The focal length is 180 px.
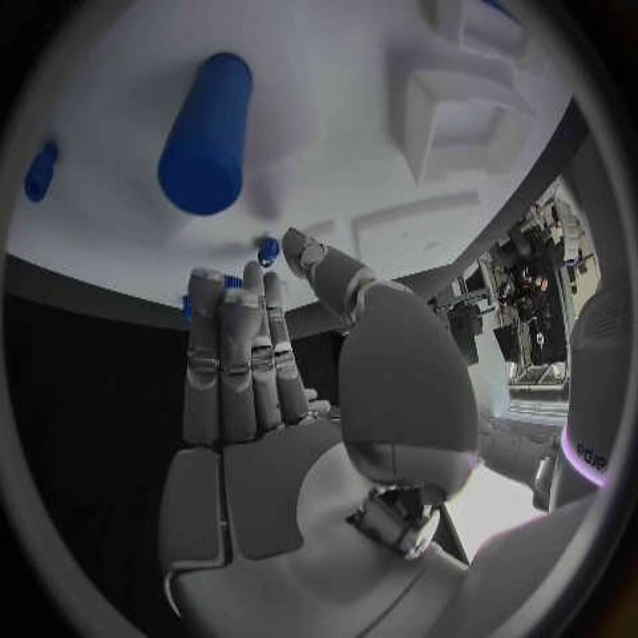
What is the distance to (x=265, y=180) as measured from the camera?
0.082 m

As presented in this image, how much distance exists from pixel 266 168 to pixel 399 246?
0.139 meters

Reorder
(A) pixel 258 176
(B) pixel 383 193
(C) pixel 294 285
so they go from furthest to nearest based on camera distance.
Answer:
1. (C) pixel 294 285
2. (B) pixel 383 193
3. (A) pixel 258 176

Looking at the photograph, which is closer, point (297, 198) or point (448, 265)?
point (297, 198)

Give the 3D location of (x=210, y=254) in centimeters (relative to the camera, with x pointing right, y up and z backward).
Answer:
(-8.3, 4.0, -12.6)

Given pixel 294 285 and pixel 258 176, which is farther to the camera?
pixel 294 285

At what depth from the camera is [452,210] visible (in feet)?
0.360

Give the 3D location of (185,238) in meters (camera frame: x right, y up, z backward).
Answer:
(-0.090, 0.044, -0.101)

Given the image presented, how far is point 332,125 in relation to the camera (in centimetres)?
6.1

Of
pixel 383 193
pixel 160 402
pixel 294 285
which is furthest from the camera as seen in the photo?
pixel 160 402

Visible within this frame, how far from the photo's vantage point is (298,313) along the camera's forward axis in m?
0.356

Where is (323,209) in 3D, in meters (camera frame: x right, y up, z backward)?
(0.006, 0.058, -0.113)

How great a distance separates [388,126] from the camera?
0.203ft

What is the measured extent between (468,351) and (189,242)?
1.421 metres

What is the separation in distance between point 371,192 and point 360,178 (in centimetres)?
1.4

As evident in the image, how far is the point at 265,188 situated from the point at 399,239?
0.122 meters

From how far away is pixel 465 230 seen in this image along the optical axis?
143mm

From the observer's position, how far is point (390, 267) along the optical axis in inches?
8.44

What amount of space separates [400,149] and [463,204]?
83mm

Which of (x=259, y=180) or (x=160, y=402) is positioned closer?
(x=259, y=180)

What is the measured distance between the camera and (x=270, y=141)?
0.062m

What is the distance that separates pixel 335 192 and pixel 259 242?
6.5 centimetres

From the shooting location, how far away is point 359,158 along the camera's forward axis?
0.260 ft
